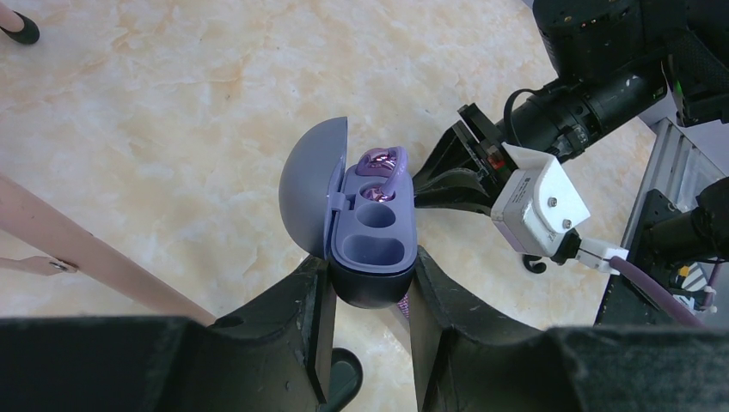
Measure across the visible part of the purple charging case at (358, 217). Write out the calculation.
Physical span ≈ 5.7 cm
Edges: (298, 142), (410, 280)
Span in pixels = √((410 - 298)² + (280 - 142)²) = 178 px
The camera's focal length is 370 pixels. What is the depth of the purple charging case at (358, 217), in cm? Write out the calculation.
Distance = focal length · physical span / span in pixels = 370 · 5.7 / 178 = 11.8 cm
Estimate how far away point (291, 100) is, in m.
0.370
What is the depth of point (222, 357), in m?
0.039
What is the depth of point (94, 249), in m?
0.140
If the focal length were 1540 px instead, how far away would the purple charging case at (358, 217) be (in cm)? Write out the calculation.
Distance = focal length · physical span / span in pixels = 1540 · 5.7 / 178 = 49.3 cm
